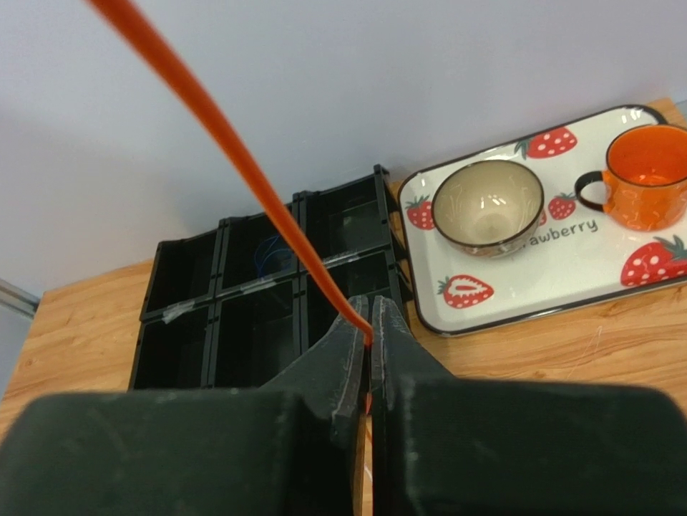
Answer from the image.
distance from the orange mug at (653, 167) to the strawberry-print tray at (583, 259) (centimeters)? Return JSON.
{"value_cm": 12.6}
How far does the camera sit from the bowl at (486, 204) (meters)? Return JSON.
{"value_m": 0.588}
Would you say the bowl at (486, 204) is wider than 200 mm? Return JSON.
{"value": false}
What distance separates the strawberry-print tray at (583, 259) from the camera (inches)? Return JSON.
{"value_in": 20.9}
